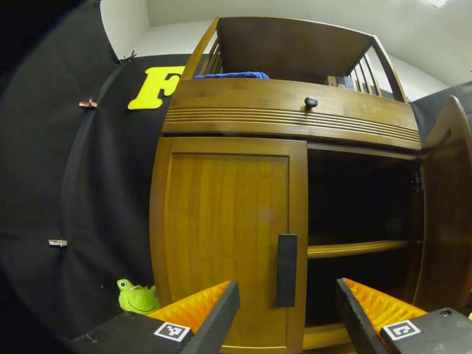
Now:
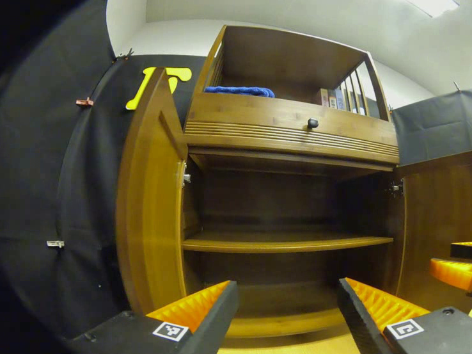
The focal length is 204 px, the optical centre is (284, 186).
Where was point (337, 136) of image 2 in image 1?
[343, 117]
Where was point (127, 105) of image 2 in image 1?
[129, 105]
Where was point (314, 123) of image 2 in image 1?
[313, 103]
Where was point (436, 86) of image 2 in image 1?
[453, 78]
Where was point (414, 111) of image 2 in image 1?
[433, 102]
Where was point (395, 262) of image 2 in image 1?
[416, 270]
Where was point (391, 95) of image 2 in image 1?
[408, 88]
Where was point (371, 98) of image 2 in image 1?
[386, 89]
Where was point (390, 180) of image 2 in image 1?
[412, 172]
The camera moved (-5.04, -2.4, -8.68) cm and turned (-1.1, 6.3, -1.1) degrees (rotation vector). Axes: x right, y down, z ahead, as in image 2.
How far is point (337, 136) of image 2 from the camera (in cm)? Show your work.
Match in image 1: (343, 117)
Lens distortion: too large to triangulate
Estimated depth ≈ 48.2 cm
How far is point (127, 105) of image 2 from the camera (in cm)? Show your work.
Match in image 1: (129, 105)
Lens distortion: too large to triangulate
Estimated depth ≈ 66.4 cm
